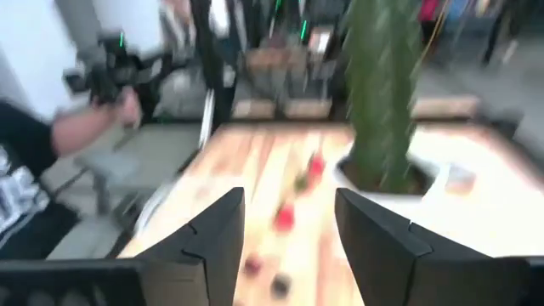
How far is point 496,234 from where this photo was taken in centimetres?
41.2

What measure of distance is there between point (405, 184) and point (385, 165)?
3.4 cm

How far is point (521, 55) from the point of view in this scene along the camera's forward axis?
12.132 ft

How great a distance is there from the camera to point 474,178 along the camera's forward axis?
521 millimetres

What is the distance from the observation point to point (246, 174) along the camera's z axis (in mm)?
608

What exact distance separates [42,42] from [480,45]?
4.88 meters

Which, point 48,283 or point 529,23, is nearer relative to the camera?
point 48,283

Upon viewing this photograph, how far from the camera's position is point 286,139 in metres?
0.73

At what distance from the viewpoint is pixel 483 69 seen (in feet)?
11.46

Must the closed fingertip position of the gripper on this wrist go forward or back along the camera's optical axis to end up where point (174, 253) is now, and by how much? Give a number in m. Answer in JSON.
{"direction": "back", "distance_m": 0.050}

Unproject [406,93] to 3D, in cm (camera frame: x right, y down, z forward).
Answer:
(13.6, -6.0, 27.8)

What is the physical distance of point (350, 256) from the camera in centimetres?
9.6

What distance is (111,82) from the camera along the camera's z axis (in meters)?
0.72

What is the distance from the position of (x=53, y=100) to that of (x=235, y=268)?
267.1 centimetres

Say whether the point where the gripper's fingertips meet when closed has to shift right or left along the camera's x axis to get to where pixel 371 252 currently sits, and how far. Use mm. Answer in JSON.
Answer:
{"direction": "right", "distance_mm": 19}

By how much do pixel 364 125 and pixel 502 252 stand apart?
0.28 m

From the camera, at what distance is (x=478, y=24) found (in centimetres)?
361.1

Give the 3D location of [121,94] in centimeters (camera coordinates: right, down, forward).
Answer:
(-40.2, -15.8, 74.4)

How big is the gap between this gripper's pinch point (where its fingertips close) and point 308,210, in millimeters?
398

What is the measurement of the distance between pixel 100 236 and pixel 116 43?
20.30 inches

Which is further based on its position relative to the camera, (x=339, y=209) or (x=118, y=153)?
(x=118, y=153)

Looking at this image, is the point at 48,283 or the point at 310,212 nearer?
the point at 48,283

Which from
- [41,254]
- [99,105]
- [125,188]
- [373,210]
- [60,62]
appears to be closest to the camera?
[373,210]

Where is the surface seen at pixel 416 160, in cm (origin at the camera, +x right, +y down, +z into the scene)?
(18.5, 0.9, 35.3)

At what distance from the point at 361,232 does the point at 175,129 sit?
828mm

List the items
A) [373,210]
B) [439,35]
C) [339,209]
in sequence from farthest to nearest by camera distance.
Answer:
[439,35], [339,209], [373,210]

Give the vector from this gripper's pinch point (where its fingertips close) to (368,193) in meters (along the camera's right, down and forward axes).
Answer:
(0.108, 0.030, 0.229)
